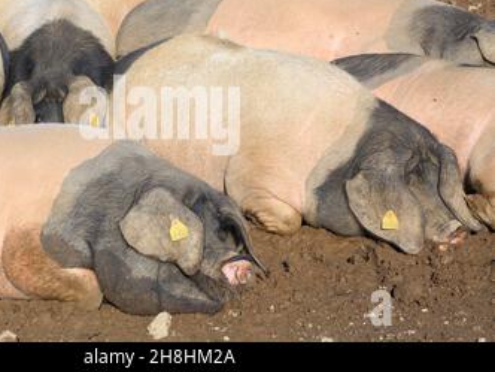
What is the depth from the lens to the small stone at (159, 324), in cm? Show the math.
Opposite edges: (160, 312), (160, 339)
Real span parallel to the image plane ≈ 12.2 cm
Span in pixels = 339 - 312 = 27 px
Focal length ≈ 1420 px
Distance = focal length × real span / span in pixels = 1420 × 12.2 / 27 = 641.6 cm
